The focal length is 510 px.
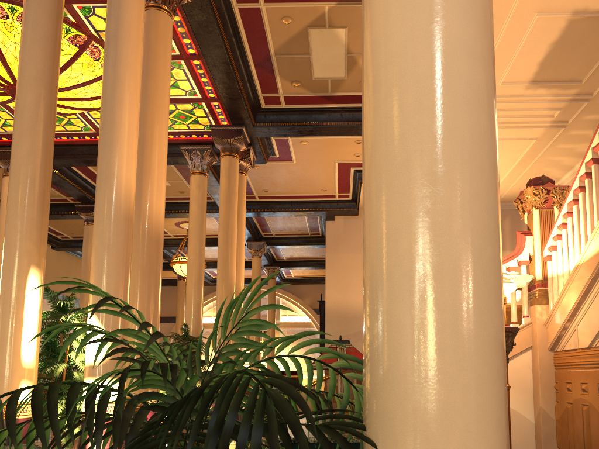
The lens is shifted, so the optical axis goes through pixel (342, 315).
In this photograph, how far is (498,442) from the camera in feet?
3.74

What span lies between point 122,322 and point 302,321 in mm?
21890

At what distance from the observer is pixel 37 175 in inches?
189

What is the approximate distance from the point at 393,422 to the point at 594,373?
13.0 feet

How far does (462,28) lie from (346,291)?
14.3m

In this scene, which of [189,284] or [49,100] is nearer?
[49,100]

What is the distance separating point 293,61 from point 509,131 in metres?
5.21

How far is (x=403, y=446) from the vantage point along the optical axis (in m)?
1.12

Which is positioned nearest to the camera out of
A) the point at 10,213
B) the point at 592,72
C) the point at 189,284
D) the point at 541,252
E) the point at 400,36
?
the point at 400,36

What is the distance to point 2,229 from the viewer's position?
34.3 ft

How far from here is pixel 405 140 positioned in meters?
1.20

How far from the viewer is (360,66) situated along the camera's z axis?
8.43 metres

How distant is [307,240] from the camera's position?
18606 millimetres

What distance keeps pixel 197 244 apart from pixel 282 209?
4862 millimetres

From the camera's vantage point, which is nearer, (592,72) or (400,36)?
(400,36)

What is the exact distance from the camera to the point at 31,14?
4932mm

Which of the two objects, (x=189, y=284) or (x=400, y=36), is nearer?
(x=400, y=36)

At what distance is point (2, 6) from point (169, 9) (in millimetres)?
2677

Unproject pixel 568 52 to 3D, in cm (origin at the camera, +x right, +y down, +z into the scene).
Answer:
(368, -429, 831)

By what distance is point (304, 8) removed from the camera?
7.08 meters

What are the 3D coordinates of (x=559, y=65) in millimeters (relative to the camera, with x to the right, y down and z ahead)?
(3684, -4245, 8655)

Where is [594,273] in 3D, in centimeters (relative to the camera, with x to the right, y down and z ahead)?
(219, -35, 437)

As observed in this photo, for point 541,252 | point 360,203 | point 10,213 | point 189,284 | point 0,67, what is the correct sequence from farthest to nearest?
point 360,203, point 189,284, point 0,67, point 541,252, point 10,213
